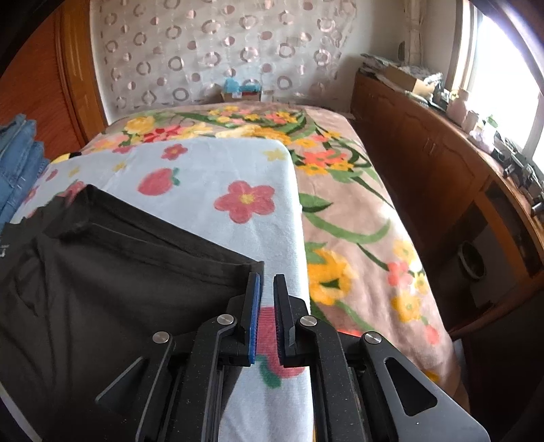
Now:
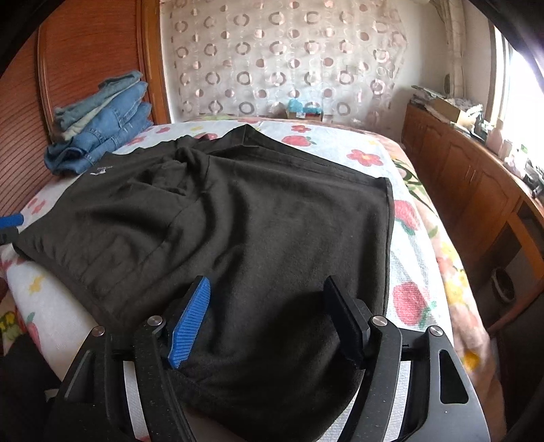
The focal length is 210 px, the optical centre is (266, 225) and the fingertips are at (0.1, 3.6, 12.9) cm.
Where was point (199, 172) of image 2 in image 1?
[45, 277]
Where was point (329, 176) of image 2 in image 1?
[164, 271]
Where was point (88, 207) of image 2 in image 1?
out of view
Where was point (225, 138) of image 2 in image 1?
[71, 209]
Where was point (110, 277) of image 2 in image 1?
out of view
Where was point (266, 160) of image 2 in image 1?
[101, 246]
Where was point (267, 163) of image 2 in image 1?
[101, 250]
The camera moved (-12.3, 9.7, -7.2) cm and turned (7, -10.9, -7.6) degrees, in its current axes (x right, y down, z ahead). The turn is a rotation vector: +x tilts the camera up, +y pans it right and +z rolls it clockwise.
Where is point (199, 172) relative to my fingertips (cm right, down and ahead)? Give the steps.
Match in image 1: (45, 277)
Lens distortion: too large to triangulate
Depth ≈ 21.4 cm
Right of the camera ≈ -7.2 cm
Down from the camera ≈ -5.8 cm
From the fingertips = (right, down, depth) - fingertips = (-7.2, -5.8, 21.4) - (0.1, 3.6, 12.9) = (-7.3, -9.4, 8.5) cm
Would the fingertips close on that exact spot? no
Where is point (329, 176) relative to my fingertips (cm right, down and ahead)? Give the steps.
Match in image 1: (164, 271)
Lens distortion: too large to triangulate
Depth ≈ 21.8 cm
Right of the camera ≈ 7.0 cm
Down from the camera ≈ -5.3 cm
From the fingertips = (right, down, depth) - fingertips = (7.0, -5.3, 21.8) - (0.1, 3.6, 12.9) = (6.9, -8.9, 8.9) cm
Would the fingertips close on that exact spot? no
